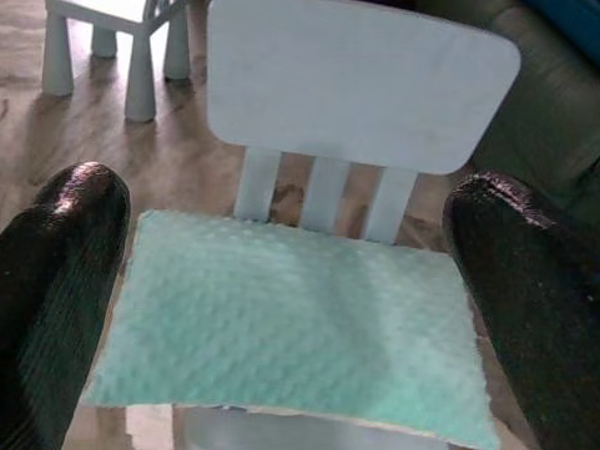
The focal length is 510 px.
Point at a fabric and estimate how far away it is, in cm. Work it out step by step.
Pixel: (248, 314)
Opposite edges: (293, 411), (314, 233)
Size in pixels = √((314 - 293)² + (411 - 233)²) = 179 px
Real size ≈ 20.8 cm
Depth = focal length × real size / size in pixels = 510 × 20.8 / 179 = 59.3 cm
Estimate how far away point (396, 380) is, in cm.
52.9
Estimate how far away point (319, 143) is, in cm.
61.9
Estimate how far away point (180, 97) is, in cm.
145.4
